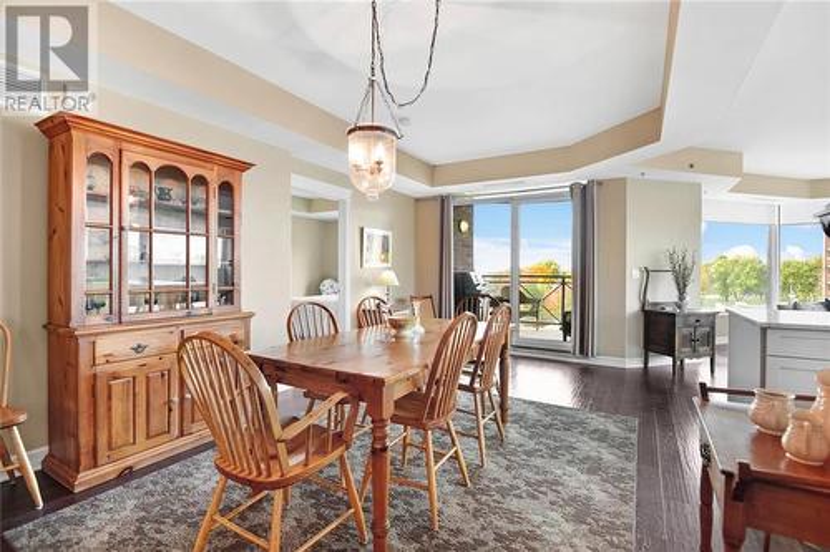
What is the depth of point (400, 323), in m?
2.79
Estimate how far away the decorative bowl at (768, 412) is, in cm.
126.2
